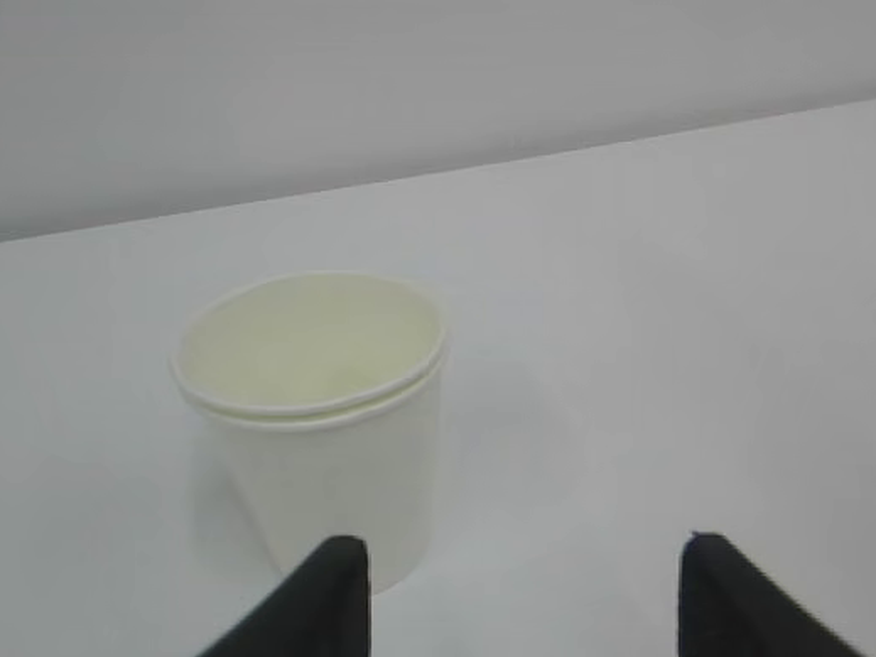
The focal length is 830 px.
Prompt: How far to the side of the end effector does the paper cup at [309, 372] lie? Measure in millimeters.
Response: left 69 mm

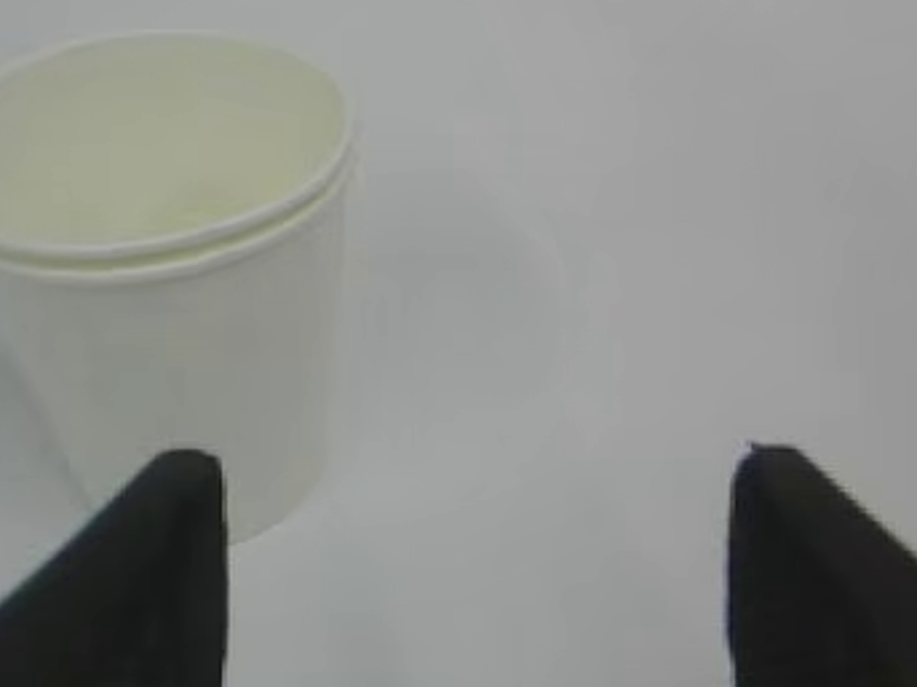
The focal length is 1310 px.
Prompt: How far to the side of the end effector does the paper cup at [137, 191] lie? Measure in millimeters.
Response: left 69 mm

